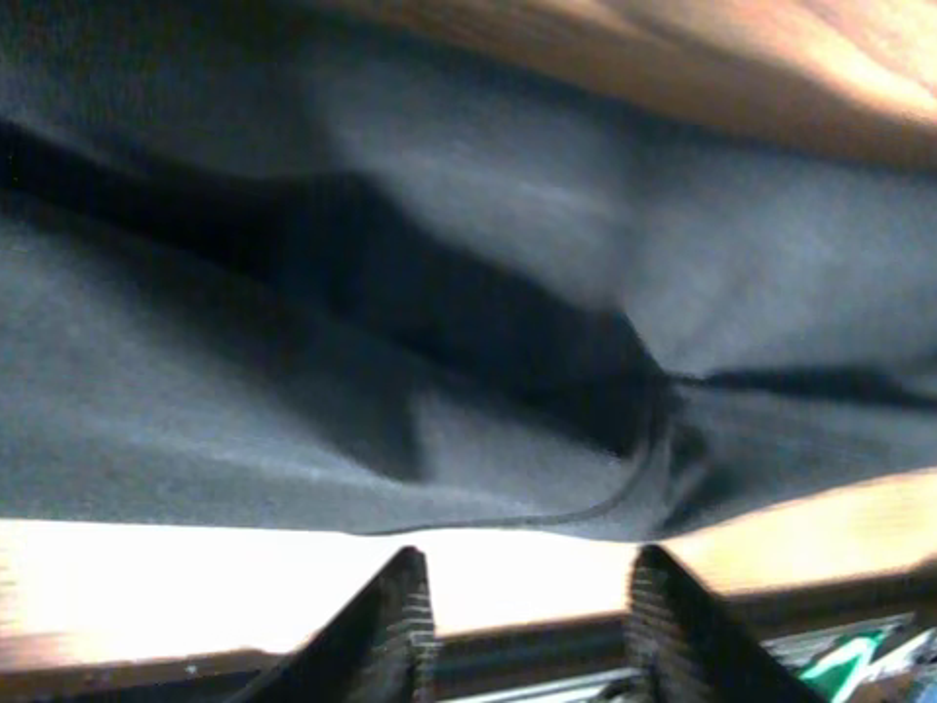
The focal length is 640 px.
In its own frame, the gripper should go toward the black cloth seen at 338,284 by 3.0 centimetres left and 3.7 centimetres up.
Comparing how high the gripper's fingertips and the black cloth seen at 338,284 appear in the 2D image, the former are lower.
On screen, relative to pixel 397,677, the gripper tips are higher.
